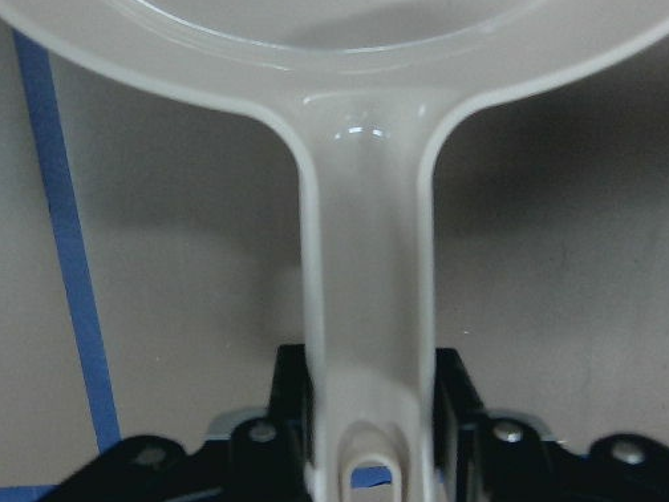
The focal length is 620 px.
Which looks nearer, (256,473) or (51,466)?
(256,473)

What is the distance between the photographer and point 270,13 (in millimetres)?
187

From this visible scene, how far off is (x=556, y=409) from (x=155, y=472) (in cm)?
19.1

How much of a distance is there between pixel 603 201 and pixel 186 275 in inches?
5.91

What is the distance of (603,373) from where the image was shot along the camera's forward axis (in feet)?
0.799

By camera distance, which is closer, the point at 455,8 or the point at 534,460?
the point at 534,460

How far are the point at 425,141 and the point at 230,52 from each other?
0.077 m

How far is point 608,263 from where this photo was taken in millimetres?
227

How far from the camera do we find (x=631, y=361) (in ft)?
0.794

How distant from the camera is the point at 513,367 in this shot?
241mm

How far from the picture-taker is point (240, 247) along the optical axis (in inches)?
8.65

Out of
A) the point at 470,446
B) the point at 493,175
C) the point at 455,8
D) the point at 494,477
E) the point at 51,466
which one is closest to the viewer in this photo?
the point at 494,477

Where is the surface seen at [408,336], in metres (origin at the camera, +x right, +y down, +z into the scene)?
(0.018, 0.021, 0.152)

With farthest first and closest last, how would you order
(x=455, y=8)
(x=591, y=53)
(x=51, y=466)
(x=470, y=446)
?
1. (x=51, y=466)
2. (x=455, y=8)
3. (x=591, y=53)
4. (x=470, y=446)

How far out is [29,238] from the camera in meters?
0.216

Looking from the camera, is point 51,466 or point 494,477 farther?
point 51,466

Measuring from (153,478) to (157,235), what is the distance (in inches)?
5.10

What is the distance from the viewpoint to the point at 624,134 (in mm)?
211

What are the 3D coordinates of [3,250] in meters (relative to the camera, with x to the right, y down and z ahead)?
(-0.117, 0.000, 0.217)

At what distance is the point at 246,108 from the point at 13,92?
10.5cm

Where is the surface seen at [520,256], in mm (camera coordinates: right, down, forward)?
(67, 2, 225)

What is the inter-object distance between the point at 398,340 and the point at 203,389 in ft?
0.368

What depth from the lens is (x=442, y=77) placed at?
0.180 metres
